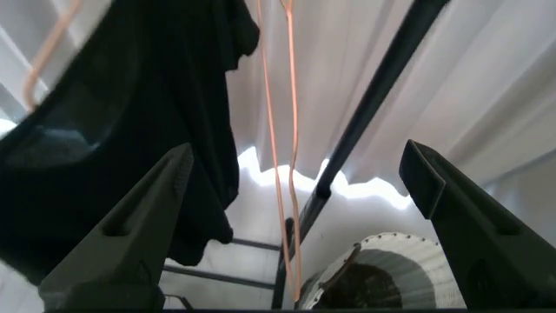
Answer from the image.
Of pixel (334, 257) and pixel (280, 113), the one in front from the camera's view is pixel (280, 113).
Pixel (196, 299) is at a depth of 102.4 cm.
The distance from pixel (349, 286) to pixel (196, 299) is 56.8 cm.
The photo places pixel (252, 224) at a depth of 116.8 cm.
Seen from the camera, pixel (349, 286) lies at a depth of 103.9 cm.
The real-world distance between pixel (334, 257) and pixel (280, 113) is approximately 62.1 cm.
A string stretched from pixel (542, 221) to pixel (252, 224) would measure 109.0 cm.
